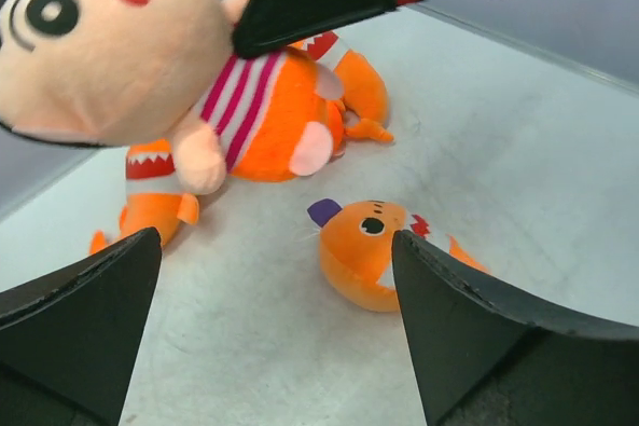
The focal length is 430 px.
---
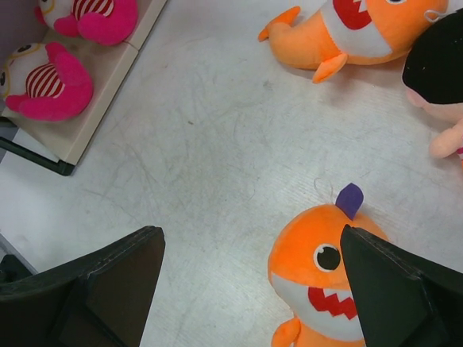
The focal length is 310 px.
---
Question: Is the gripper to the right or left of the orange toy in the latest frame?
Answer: left

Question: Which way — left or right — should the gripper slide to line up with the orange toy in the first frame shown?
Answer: left

